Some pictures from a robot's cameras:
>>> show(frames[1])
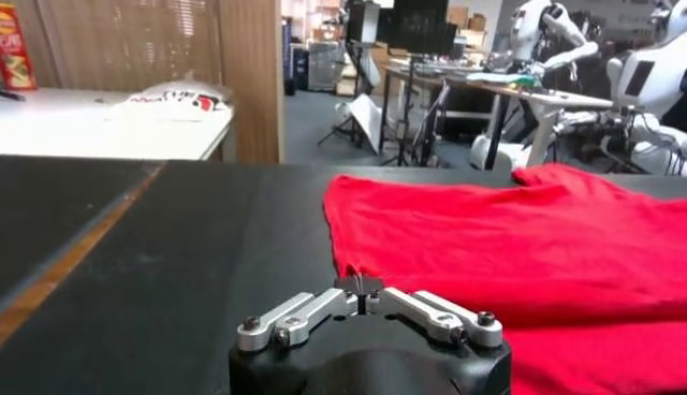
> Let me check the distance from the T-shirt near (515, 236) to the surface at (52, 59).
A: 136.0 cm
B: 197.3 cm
A
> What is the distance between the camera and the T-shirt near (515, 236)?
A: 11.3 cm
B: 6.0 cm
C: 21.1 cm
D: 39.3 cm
D
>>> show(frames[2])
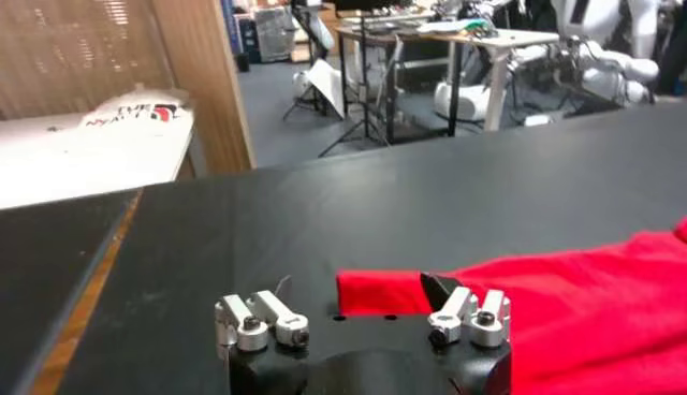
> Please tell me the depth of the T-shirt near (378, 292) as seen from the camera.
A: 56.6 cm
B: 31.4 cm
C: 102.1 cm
B
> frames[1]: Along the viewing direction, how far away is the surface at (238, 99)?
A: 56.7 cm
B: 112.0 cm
B
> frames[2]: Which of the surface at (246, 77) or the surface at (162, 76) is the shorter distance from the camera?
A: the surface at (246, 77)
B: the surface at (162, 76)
B
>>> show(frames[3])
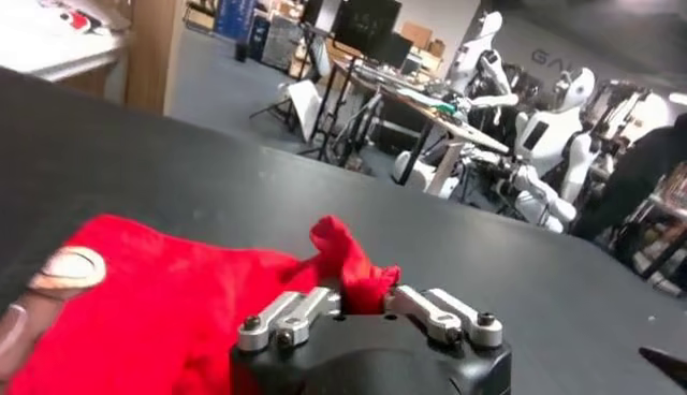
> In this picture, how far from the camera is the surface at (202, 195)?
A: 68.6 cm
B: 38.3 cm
B
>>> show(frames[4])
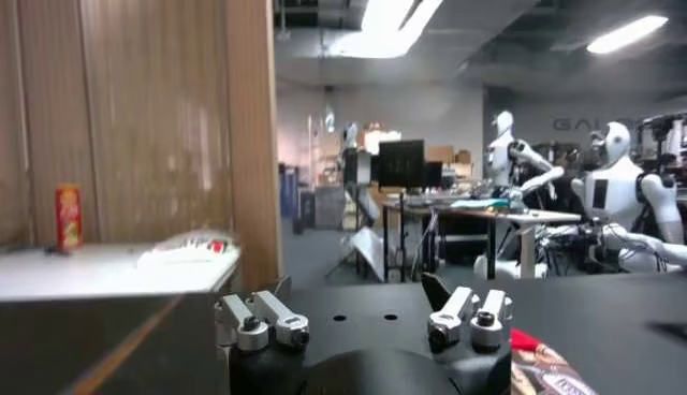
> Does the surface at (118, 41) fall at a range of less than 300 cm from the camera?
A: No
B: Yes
B
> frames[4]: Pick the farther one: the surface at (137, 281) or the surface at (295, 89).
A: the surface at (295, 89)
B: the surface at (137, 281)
A
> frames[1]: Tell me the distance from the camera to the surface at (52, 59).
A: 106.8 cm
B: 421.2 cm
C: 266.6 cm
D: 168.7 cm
A
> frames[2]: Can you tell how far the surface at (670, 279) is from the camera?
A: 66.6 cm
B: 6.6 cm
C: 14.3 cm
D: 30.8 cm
D
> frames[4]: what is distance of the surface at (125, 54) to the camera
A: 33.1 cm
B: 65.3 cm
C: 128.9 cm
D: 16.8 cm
C
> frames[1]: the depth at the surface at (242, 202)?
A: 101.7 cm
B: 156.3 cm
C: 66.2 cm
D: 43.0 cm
D
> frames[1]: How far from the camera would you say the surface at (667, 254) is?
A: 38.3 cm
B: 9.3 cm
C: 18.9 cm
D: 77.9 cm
A
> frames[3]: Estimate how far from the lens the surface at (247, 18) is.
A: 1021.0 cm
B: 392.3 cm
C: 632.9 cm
C
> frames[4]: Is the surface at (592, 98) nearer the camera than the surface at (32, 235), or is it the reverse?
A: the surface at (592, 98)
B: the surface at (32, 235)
B
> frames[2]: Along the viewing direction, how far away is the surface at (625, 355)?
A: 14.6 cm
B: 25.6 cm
B
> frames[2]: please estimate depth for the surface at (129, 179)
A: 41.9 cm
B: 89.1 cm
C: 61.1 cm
C
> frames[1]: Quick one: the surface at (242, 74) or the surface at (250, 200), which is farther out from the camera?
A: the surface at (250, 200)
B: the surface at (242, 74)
B
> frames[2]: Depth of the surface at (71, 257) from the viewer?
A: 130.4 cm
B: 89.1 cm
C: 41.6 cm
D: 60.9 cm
C
